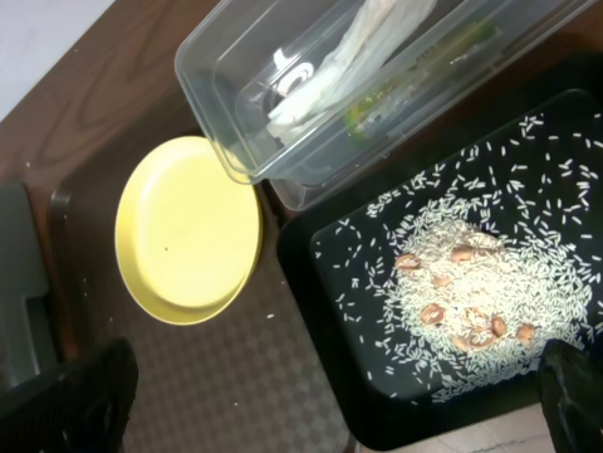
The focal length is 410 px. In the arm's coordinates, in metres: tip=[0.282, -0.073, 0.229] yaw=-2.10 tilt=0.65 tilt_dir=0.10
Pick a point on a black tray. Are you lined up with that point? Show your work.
Black tray: at (588, 87)
Where the gripper would land if it went straight down: (459, 295)
Offset right in the image ≈ 0.089 m
Offset up in the image ≈ 0.146 m
Image right, in the arm's axes = (cos(yaw), sin(yaw)) = (cos(-2.10), sin(-2.10)) = (-0.505, -0.863)
Image up, in the arm's axes = (-sin(yaw), cos(yaw)) = (0.863, -0.505)
Move = offset right × image right + offset up × image up = 0.089 × (-0.505, -0.863) + 0.146 × (0.863, -0.505) = (0.081, -0.151) m
New position = tip + move = (0.282, -0.073) + (0.081, -0.151) = (0.363, -0.224) m
Distance to move = √(0.081² + (-0.151)²) = 0.171 m
Lined up (within 0.02 m)? 0.171 ≥ 0.02, so no
